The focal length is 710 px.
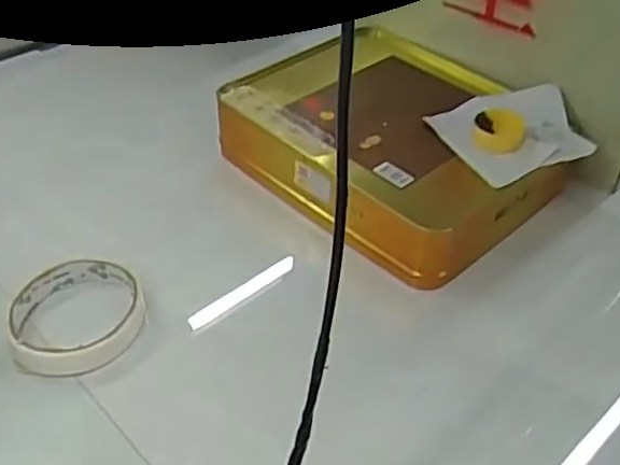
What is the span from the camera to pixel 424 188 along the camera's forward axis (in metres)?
0.513

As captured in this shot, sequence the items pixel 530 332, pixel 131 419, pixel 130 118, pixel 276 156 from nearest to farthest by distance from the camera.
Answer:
1. pixel 131 419
2. pixel 530 332
3. pixel 276 156
4. pixel 130 118

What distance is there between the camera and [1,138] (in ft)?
2.076

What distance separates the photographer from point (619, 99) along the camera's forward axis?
569 mm

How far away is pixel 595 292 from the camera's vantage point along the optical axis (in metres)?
0.513

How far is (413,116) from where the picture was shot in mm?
585

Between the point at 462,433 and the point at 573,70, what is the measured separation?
325 mm

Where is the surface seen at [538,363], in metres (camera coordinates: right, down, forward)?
(0.148, 0.085, 0.460)

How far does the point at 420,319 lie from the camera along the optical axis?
490mm

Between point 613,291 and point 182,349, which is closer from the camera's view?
point 182,349

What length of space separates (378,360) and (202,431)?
120mm

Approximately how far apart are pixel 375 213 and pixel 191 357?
0.162 m

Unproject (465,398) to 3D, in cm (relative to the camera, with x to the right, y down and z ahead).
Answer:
(9.7, 10.3, 44.2)

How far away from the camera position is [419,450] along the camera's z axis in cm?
40.9

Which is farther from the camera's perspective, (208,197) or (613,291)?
(208,197)

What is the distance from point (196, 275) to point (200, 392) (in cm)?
10.5

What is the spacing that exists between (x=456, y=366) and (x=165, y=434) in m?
0.188

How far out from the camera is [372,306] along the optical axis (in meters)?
0.496

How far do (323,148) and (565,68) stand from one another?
217mm

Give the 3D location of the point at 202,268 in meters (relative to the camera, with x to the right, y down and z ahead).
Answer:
(-0.078, 0.026, 0.521)

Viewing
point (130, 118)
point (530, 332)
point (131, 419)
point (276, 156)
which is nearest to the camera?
point (131, 419)

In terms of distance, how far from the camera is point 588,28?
55.8 cm

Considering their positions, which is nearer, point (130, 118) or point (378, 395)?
point (378, 395)
